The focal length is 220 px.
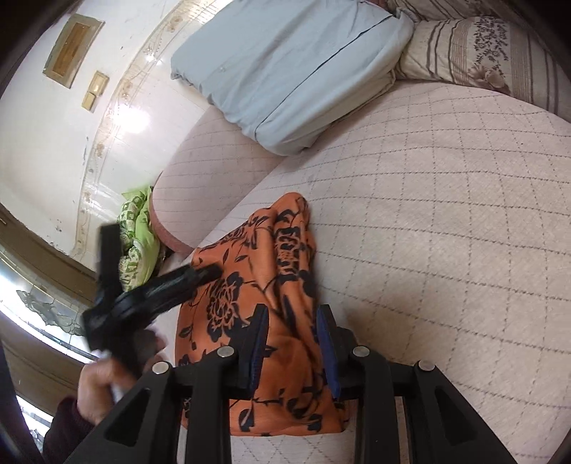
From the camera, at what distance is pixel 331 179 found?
0.909 ft

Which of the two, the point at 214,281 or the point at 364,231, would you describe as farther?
the point at 214,281

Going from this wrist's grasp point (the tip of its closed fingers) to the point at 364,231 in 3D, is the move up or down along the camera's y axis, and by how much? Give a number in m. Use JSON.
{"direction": "up", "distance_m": 0.055}

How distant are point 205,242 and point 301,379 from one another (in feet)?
1.58

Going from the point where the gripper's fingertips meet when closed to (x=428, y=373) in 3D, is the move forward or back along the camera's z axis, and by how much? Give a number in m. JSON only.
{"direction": "back", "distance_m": 0.074}

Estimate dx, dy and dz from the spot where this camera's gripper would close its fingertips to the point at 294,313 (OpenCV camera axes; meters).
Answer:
(0.003, 0.013, 0.041)

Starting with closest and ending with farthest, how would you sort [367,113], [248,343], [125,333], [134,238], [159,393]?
[159,393]
[248,343]
[125,333]
[367,113]
[134,238]

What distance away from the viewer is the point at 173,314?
0.48 metres

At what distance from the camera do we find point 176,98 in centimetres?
55.1

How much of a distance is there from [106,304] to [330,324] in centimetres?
16.8

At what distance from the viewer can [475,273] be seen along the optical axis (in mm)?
112

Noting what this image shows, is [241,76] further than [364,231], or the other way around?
[241,76]

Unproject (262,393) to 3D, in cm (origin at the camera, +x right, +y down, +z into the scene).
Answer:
(-1.9, 10.0, 13.1)

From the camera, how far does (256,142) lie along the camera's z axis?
0.43 metres

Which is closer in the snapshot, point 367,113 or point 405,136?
point 405,136

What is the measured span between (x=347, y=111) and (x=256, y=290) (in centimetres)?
29.0

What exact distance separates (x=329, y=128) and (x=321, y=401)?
0.40 m

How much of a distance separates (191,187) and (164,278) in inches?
16.14

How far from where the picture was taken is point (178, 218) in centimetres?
55.8

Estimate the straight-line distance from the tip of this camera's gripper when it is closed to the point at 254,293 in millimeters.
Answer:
70

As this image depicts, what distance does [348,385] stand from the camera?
0.202 ft

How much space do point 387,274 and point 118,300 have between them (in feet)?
0.73

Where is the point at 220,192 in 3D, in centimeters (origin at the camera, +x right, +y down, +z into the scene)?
(-17.2, -14.4, 51.4)

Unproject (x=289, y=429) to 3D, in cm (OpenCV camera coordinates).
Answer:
(0.0, 13.9, 13.0)

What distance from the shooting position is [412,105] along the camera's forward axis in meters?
0.22

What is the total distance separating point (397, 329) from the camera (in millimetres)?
140

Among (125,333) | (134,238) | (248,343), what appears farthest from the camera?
(134,238)
